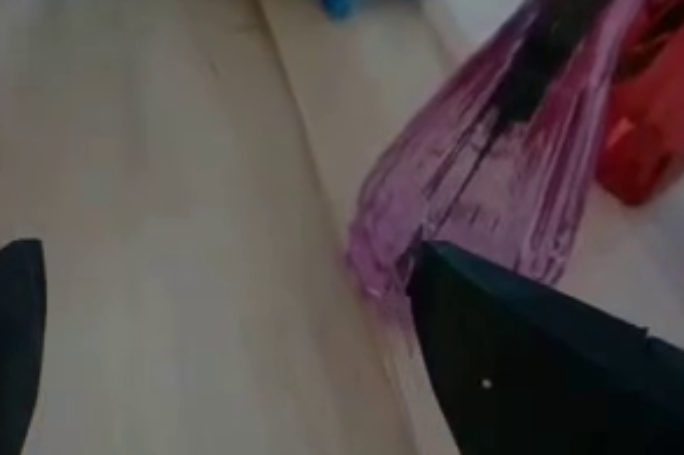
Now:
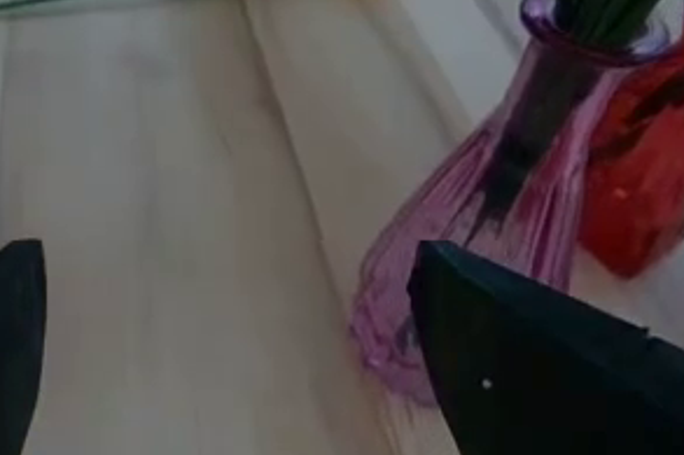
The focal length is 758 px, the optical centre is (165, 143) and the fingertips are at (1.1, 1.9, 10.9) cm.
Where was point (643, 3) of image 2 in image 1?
out of view
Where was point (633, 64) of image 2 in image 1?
out of view
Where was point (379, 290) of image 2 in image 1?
[379, 214]
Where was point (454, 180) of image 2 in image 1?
[465, 93]
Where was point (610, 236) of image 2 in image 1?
[618, 164]
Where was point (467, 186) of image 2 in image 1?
[480, 99]
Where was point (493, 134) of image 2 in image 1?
[515, 36]
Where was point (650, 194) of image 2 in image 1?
[661, 120]
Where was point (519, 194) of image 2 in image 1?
[539, 106]
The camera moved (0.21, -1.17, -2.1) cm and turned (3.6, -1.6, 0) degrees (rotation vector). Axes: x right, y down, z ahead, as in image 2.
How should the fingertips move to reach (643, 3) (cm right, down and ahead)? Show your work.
In image 1: out of view, so can't triangulate
Depth by eye ≈ 17.1 cm
Right of the camera = (x - centre x) · depth / focal length = (643 - 165) · 17.1 / 758 = 10.8 cm
Down from the camera = (y - centre y) · depth / focal length = (3 - 143) · 17.1 / 758 = -3.2 cm
From the fingertips = (right, down, depth) - fingertips = (10.8, -3.2, 17.1) - (1.1, 1.9, 10.9) = (9.7, -5.1, 6.2) cm
Between the fingers? no
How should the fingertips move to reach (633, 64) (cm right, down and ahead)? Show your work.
In image 1: out of view, so can't triangulate
Depth by eye ≈ 17.7 cm
Right of the camera = (x - centre x) · depth / focal length = (633 - 165) · 17.7 / 758 = 10.9 cm
Down from the camera = (y - centre y) · depth / focal length = (64 - 143) · 17.7 / 758 = -1.8 cm
From the fingertips = (right, down, depth) - fingertips = (10.9, -1.8, 17.7) - (1.1, 1.9, 10.9) = (9.8, -3.7, 6.8) cm
Between the fingers? no
